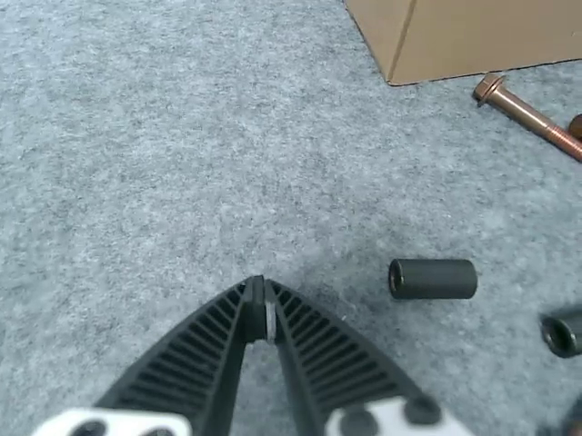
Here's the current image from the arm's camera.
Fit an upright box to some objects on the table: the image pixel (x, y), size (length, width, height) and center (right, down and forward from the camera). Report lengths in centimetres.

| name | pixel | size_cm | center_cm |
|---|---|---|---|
| black cylindrical tube | [408, 278] | [3.6, 1.6, 1.7] | [6.3, 3.0, 18.6] |

